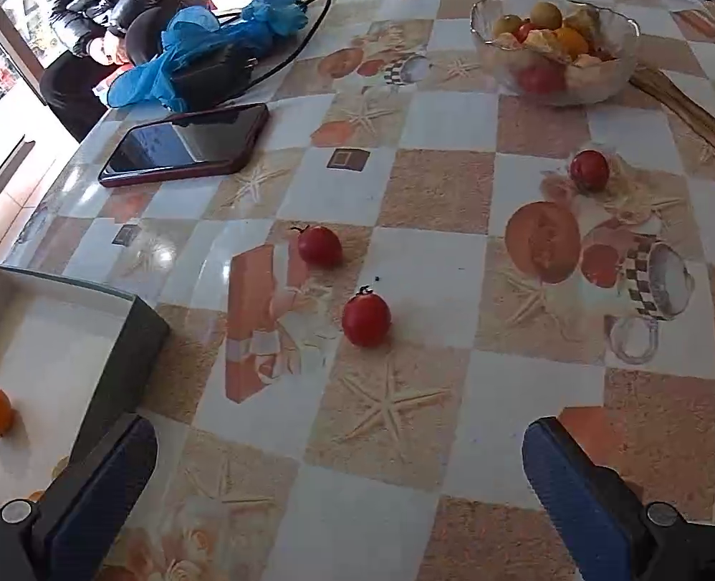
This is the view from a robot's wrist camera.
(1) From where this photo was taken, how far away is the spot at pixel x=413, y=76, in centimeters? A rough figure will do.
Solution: 32
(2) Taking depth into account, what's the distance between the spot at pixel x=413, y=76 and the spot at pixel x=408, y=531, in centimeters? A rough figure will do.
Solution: 31
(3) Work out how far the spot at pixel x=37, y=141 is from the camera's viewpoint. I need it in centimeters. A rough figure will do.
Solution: 148
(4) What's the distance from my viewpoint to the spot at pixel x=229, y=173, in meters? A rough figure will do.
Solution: 0.30
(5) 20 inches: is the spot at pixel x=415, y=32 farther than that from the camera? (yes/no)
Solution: no
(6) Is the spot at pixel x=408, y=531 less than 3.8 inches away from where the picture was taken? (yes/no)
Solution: no
